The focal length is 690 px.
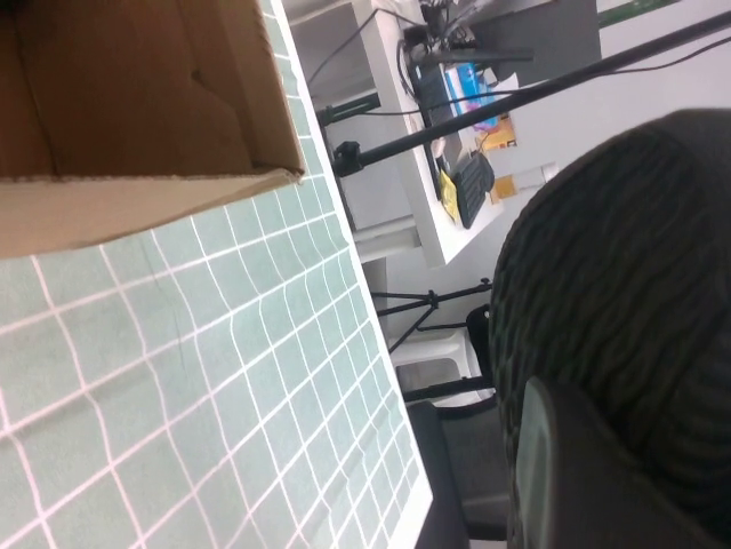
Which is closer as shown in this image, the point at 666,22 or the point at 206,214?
the point at 206,214

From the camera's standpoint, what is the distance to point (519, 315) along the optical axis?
0.132 metres

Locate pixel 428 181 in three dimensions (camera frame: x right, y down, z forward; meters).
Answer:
(0.114, -0.171, 1.140)

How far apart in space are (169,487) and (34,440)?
0.088 meters

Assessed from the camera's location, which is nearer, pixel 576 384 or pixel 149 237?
pixel 576 384

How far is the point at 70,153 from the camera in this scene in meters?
0.322

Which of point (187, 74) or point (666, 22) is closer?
point (187, 74)

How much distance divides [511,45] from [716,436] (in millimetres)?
1606

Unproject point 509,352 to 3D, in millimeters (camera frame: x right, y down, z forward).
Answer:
(29, 13, 135)

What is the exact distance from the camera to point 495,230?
2.078 metres

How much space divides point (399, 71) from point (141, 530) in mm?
930

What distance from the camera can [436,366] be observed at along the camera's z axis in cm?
218.4

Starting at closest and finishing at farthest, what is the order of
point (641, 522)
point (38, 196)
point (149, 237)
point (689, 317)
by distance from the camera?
1. point (641, 522)
2. point (689, 317)
3. point (38, 196)
4. point (149, 237)

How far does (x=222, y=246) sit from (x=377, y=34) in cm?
72.2

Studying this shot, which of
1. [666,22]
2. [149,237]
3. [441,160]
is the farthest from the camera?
[666,22]

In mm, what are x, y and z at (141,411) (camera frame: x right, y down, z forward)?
(-109, 63, 346)

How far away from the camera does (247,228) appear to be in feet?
1.614

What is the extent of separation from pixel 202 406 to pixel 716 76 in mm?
1970

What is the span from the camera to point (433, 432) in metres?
1.748

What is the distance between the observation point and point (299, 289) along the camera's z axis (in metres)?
0.548

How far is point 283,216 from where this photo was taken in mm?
553

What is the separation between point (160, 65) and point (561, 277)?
24.1 cm

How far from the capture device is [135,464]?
13.15 inches
